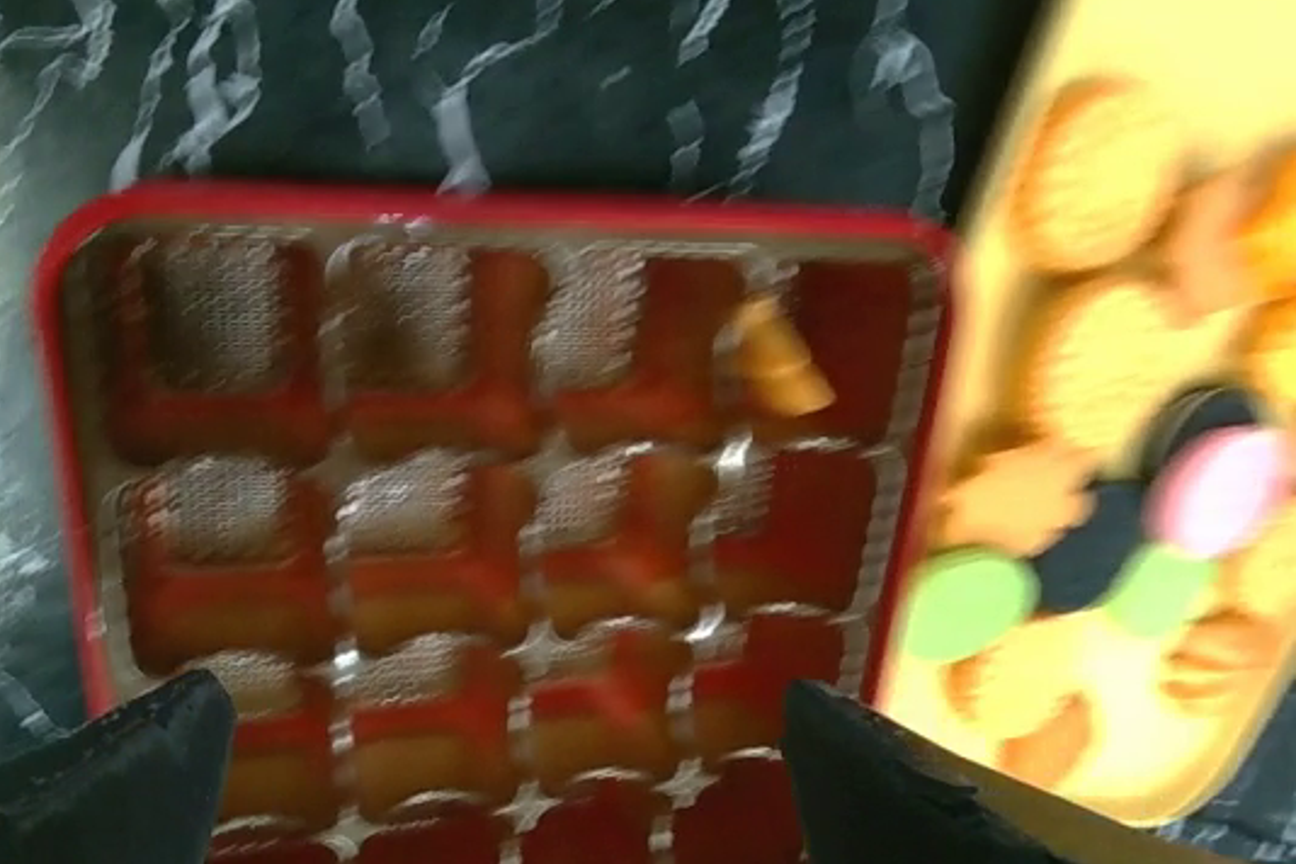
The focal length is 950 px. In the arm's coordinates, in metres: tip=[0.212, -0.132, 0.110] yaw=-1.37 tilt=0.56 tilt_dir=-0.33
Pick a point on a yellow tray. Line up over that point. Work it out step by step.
Yellow tray: pixel (1212, 54)
Going straight down, the gripper lands at: (394, 500)
Offset right in the picture ≈ 0.229 m
Offset up in the picture ≈ 0.111 m
Picture right, in the arm's axes = (cos(yaw), sin(yaw)) = (cos(-1.37), sin(-1.37)) = (0.199, -0.980)
Picture up, in the arm's axes = (-sin(yaw), cos(yaw)) = (0.980, 0.199)
Move = offset right × picture right + offset up × picture up = 0.229 × (0.199, -0.980) + 0.111 × (0.980, 0.199) = (0.154, -0.202) m
Goal = tip + move = (0.212, -0.132) + (0.154, -0.202) = (0.366, -0.334) m
Length of the move = √(0.154² + (-0.202)²) = 0.254 m
Lined up to begin with (within 0.02 m)? 0.254 ≥ 0.02, so no
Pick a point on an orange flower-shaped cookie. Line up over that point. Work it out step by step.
Orange flower-shaped cookie: pixel (1022, 496)
Going straight down, the gripper lands at: (394, 500)
Offset right in the picture ≈ 0.182 m
Offset up in the picture ≈ -0.007 m
Picture right, in the arm's axes = (cos(yaw), sin(yaw)) = (cos(-1.37), sin(-1.37)) = (0.199, -0.980)
Picture up, in the arm's axes = (-sin(yaw), cos(yaw)) = (0.980, 0.199)
Move = offset right × picture right + offset up × picture up = 0.182 × (0.199, -0.980) + (-0.007) × (0.980, 0.199) = (0.029, -0.180) m
Goal = tip + move = (0.212, -0.132) + (0.029, -0.180) = (0.241, -0.312) m
Length of the move = √(0.029² + (-0.180)²) = 0.182 m
Lined up to begin with (within 0.02 m)? 0.182 ≥ 0.02, so no
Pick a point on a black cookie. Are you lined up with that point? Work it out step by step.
Black cookie: pixel (1078, 569)
Going straight down, the gripper lands at: (394, 500)
Offset right in the picture ≈ 0.217 m
Offset up in the picture ≈ -0.036 m
Picture right, in the arm's axes = (cos(yaw), sin(yaw)) = (cos(-1.37), sin(-1.37)) = (0.199, -0.980)
Picture up, in the arm's axes = (-sin(yaw), cos(yaw)) = (0.980, 0.199)
Move = offset right × picture right + offset up × picture up = 0.217 × (0.199, -0.980) + (-0.036) × (0.980, 0.199) = (0.008, -0.220) m
Goal = tip + move = (0.212, -0.132) + (0.008, -0.220) = (0.220, -0.352) m
Length of the move = √(0.008² + (-0.220)²) = 0.220 m
Lined up (within 0.02 m)? 0.220 ≥ 0.02, so no
